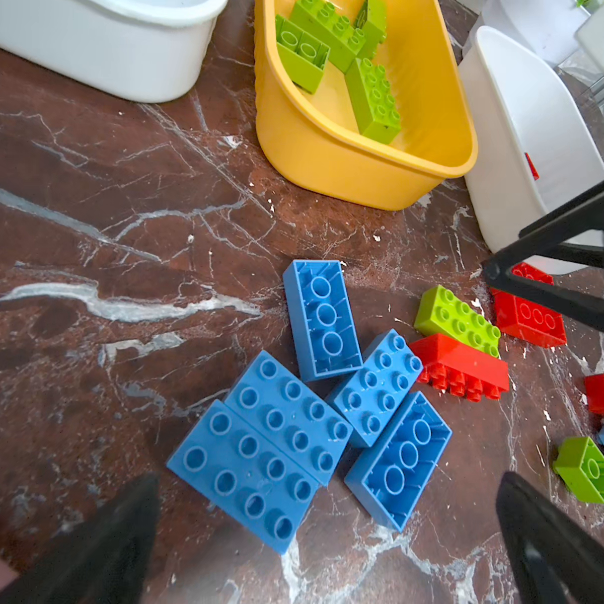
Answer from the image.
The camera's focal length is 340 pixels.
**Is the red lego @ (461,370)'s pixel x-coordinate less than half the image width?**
no

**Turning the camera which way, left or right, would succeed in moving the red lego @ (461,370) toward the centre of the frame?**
right

